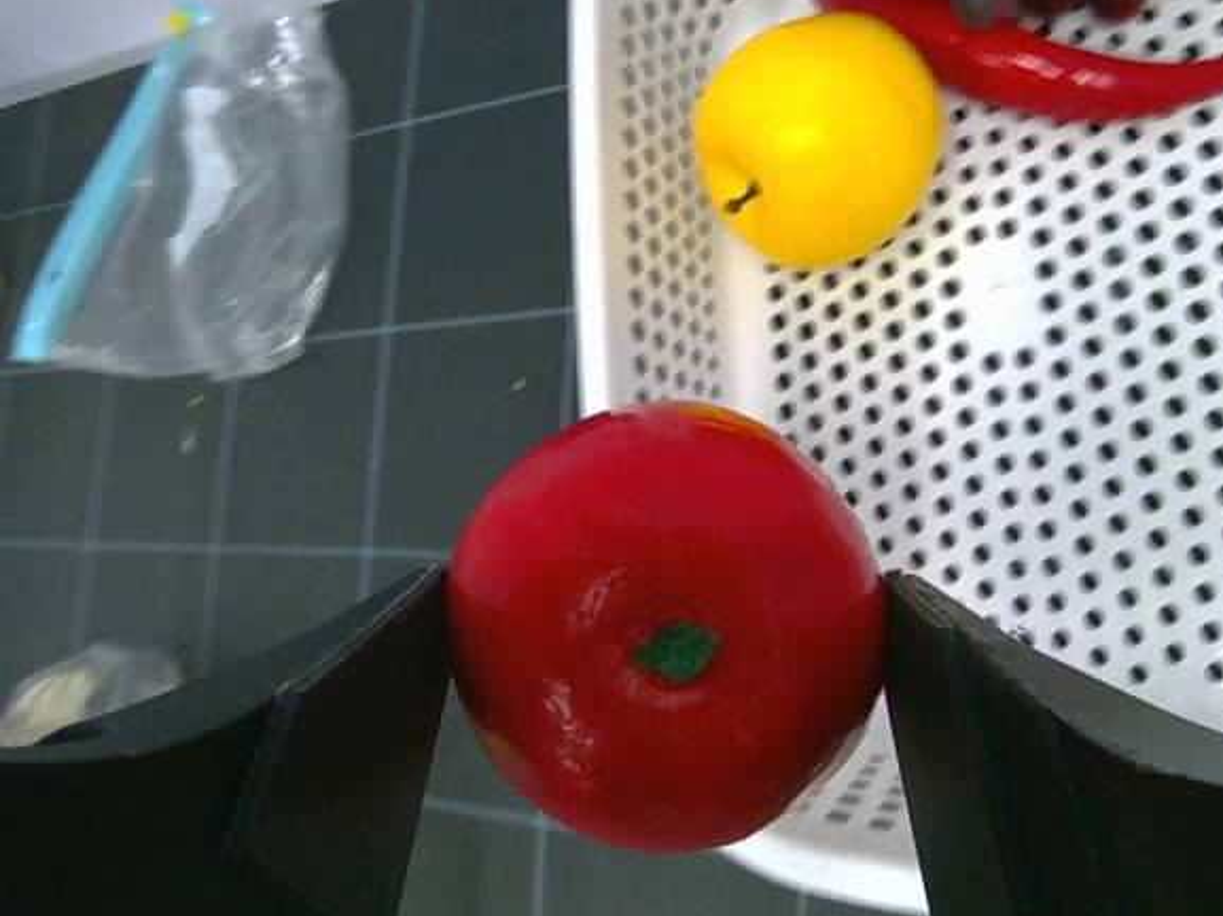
Q1. Tell me the distance from the viewpoint to the smooth round yellow fruit at 821,119.
A1. ~25.8 cm

Q2. Width of the round red fruit at 666,588 please.
A2. ~6.6 cm

Q3. Give me the range from the camera to the perforated white basket.
A3. ~27.6 cm

Q4. How far away from the viewer does the round red fruit at 666,588 sit?
A4. ~11.5 cm

Q5. Q: distance between the perforated white basket at 1071,397 and the smooth round yellow fruit at 821,119?
A5. ~12.2 cm

